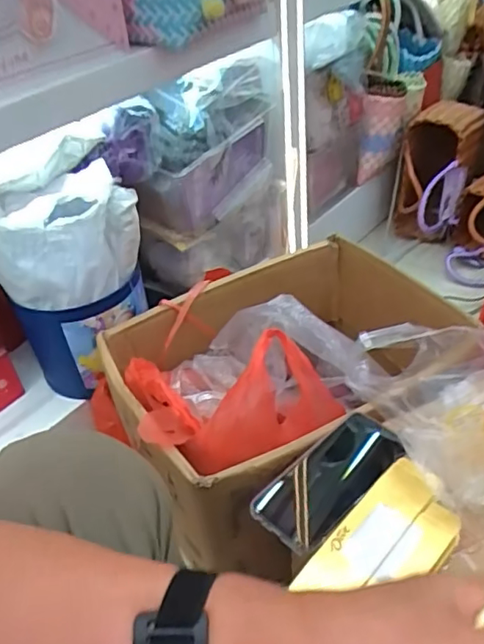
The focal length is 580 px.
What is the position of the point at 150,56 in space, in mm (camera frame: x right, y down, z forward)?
(-126, -368, 826)

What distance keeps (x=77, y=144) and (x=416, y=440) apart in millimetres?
585

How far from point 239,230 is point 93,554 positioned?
0.850 m

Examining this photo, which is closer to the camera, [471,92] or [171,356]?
[171,356]

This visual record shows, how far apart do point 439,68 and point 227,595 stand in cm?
142.6

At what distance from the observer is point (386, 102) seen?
4.183 feet

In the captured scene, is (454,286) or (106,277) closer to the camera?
(106,277)

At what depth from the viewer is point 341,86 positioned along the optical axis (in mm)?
1198

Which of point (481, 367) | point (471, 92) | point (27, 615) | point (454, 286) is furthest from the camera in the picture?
point (471, 92)

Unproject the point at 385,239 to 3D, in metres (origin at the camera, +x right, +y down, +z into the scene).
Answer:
(0.360, -0.206, 1.475)

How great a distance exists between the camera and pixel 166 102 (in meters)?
0.908

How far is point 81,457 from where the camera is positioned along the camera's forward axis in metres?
0.385

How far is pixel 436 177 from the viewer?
128.2 cm

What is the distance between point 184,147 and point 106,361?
1.254 feet

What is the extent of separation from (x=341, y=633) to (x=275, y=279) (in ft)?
2.324

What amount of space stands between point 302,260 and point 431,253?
0.603 metres

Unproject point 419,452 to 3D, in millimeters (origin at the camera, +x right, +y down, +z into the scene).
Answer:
(169, 126, 552)

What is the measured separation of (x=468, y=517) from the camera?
1.678ft

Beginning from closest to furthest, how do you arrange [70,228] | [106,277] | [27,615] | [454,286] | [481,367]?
[27,615], [481,367], [70,228], [106,277], [454,286]

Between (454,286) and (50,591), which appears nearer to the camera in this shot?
(50,591)

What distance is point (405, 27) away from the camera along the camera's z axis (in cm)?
135.6

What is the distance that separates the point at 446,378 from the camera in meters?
0.629

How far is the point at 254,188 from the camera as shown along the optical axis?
3.457ft
